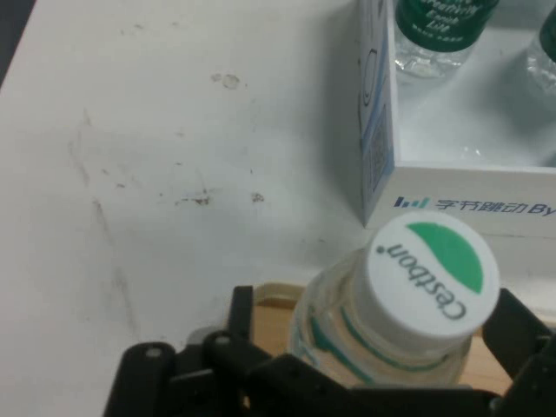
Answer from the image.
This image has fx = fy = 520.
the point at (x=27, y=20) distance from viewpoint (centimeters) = 40.7
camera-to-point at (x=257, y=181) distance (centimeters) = 34.4
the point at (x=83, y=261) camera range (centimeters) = 31.9
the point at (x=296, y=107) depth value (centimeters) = 36.9
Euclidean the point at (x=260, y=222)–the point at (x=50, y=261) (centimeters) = 12.8
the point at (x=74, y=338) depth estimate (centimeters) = 30.0
